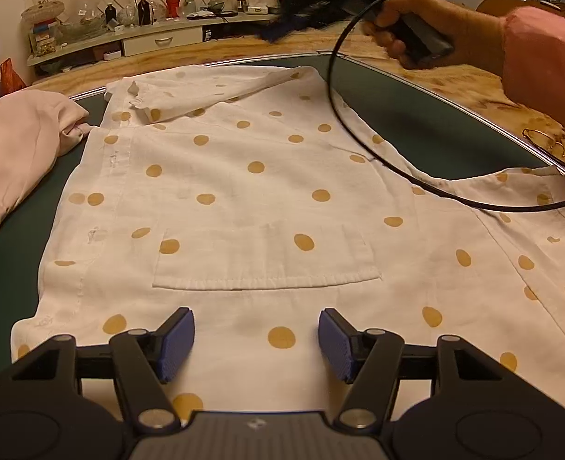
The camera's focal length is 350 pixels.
Question: distance from camera to the point at (503,321)? [centimetres] Number only.
Answer: 15.7

Question: Quick one: the point at (88,258) or the point at (243,1), which is farther out from the camera?
Answer: point at (243,1)

Question: Estimate the real-world distance between the point at (250,142) and the point at (243,1). [centimetres] Number only.
Answer: 211.4

Question: is the point at (348,86) behind the point at (376,176) depth-wise
Return a boolean.
Answer: true

